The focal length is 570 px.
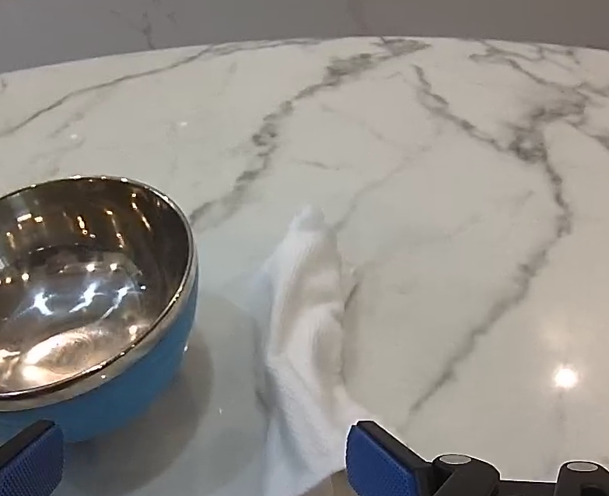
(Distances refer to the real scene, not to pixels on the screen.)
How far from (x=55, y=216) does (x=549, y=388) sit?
0.246 m

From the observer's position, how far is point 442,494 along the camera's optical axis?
0.082 meters

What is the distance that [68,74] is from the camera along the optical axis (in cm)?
55.2

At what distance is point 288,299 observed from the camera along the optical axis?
0.250 m

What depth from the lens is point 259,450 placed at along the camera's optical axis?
22.8 centimetres

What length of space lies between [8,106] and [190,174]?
254mm

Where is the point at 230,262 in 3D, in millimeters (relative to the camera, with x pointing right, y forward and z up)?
(-40, 319, -8)

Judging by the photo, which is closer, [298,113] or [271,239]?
[271,239]

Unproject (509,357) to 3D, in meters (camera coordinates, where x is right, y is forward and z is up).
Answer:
(0.100, 0.265, -0.050)

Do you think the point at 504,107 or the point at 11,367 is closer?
the point at 11,367

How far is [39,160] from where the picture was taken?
1.359 ft

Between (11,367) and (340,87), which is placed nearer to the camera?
(11,367)

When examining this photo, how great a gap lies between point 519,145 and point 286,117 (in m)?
0.181

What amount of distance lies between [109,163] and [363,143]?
18.4 cm

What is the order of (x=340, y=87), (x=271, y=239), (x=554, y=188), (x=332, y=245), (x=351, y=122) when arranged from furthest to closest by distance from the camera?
(x=340, y=87) → (x=351, y=122) → (x=554, y=188) → (x=271, y=239) → (x=332, y=245)

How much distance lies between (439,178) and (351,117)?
100 mm

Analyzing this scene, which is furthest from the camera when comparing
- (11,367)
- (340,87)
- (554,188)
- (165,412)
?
(340,87)

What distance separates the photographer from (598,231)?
0.338m

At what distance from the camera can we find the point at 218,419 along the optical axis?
0.241 metres

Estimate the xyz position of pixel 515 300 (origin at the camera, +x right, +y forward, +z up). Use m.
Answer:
(0.112, 0.294, -0.026)

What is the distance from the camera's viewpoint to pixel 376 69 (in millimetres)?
519

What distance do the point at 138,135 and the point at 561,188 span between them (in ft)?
1.030

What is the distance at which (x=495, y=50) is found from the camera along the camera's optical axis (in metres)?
0.567
